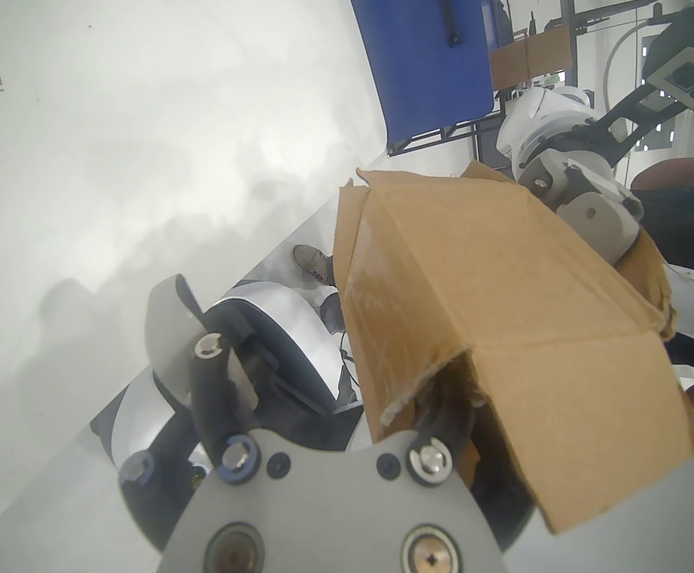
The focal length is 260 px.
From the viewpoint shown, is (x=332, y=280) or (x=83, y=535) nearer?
(x=83, y=535)

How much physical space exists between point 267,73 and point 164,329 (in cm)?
33.3

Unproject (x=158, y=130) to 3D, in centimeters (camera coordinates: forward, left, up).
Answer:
(20.8, 15.0, 13.0)

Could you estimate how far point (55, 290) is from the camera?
163mm

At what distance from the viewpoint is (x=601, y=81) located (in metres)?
3.11

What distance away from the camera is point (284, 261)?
1.16 meters

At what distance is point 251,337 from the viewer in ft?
2.31

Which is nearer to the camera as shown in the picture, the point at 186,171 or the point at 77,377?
the point at 77,377

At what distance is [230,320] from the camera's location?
655 millimetres

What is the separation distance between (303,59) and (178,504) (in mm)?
454

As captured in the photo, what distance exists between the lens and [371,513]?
0.05 meters

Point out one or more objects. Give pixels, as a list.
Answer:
- carton (488, 304)

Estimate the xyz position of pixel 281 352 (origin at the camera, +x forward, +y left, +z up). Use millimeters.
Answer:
(732, 157, -188)

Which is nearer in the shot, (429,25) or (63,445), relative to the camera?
(63,445)

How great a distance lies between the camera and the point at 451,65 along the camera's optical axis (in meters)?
0.46

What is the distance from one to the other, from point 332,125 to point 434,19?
0.939 feet

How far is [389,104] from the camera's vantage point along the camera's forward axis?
1.681 feet

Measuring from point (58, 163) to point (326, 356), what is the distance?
776 millimetres
